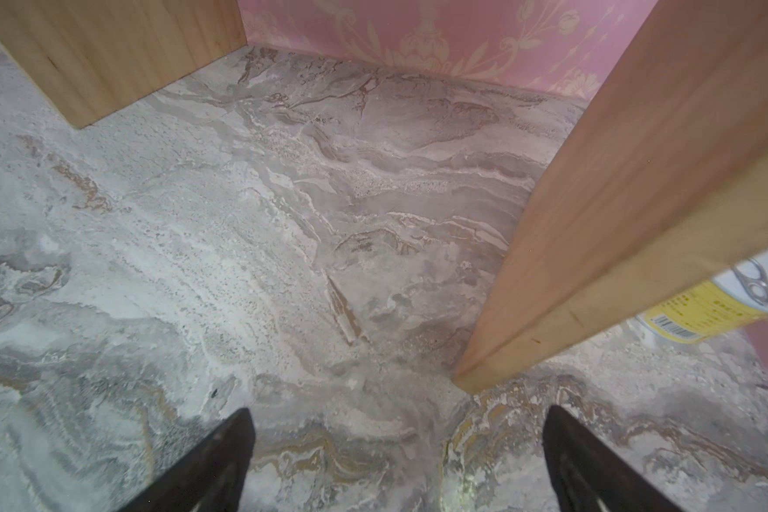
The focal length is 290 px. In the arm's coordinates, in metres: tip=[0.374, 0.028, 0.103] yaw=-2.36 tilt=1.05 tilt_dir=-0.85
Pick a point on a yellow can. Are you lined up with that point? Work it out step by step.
Yellow can: at (710, 308)
Where the gripper would land if it went straight down: (376, 441)
Gap right in the picture ≈ 0.213 m
Gap up in the picture ≈ 0.067 m
Picture right, in the arm's axes = (cos(yaw), sin(yaw)) = (cos(-2.36), sin(-2.36)) = (-0.710, -0.704)
Picture up, in the arm's axes = (-sin(yaw), cos(yaw)) = (0.704, -0.710)
Move = gap right × picture right + gap up × picture up = 0.213 × (-0.710, -0.704) + 0.067 × (0.704, -0.710) = (-0.104, -0.198) m
New position = tip + move = (0.374, 0.028) + (-0.104, -0.198) = (0.270, -0.170) m
Distance to move = √((-0.104)² + (-0.198)²) = 0.224 m
Lined up (within 0.02 m)? 0.224 ≥ 0.02, so no
